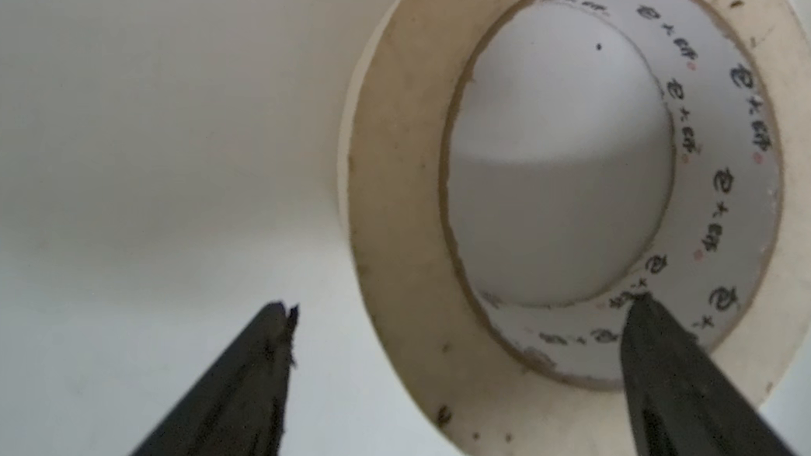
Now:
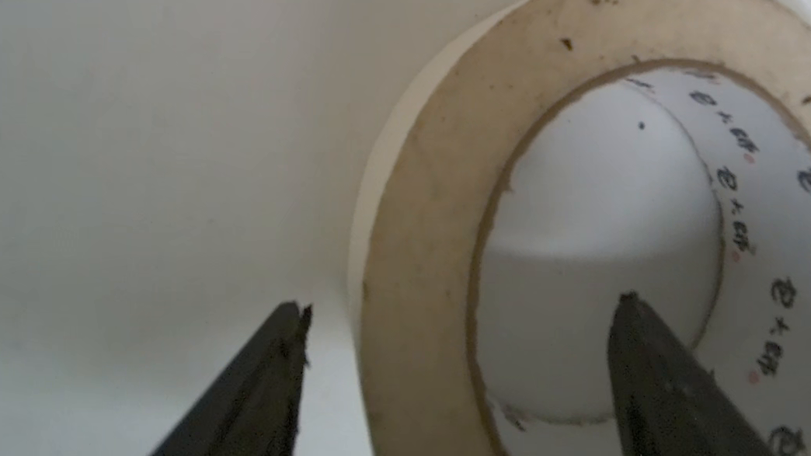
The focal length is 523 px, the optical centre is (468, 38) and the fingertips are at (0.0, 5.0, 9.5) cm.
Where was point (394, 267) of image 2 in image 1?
[376, 148]
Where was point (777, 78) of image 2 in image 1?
out of view
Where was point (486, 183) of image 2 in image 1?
[452, 74]
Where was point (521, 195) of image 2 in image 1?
[484, 87]
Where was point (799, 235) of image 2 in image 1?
[734, 127]
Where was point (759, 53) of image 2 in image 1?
out of view
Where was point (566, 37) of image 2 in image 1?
out of view
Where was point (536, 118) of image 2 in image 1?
[495, 19]
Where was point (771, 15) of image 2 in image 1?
out of view
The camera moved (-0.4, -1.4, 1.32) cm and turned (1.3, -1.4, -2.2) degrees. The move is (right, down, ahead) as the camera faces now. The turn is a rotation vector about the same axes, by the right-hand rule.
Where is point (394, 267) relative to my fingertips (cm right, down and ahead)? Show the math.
Match in image 1: (376, 148)
Lens distortion: small
With the camera's turn undone = (376, 148) rotated by (-1.3, 1.4, 2.2) degrees = (384, 157)
Disparity in y = 157 − 267 = -110 px
Pixels from centre = 157 − 38 = 119 px
Depth = (focal length × move down − pixels from centre × move ahead) ÷ disparity = (523 × (-1.4) − 119 × 1.32) ÷ (-110) = (-732.2 − 157.08) ÷ (-110) = -889.28 ÷ (-110) = 8.1 cm
Right of the camera ≈ -1.1 cm
Down from the camera ≈ 3.3 cm
Offset = (right, down, depth) − fingertips = (-1.1, 3.3, 8.1) − (0.0, 5.0, 9.5) = (-1.1, -1.7, -1.4) cm
Would the fingertips close on that exact spot? no
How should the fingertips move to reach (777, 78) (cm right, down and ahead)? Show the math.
Match in image 1: out of view, so can't triangulate
Depth by eye ≈ 10.5 cm
Right of the camera = (x − centre x) × depth ÷ focal length = (777 − 468) × 10.5 ÷ 523 = 6.2 cm
Down from the camera = (y − centre y) × depth ÷ focal length = (78 − 38) × 10.5 ÷ 523 = 0.8 cm
Offset = (right, down, depth) − fingertips = (6.2, 0.8, 10.5) − (0.0, 5.0, 9.5) = (6.2, -4.2, 1.0) cm
Would the fingertips close on that exact spot? no
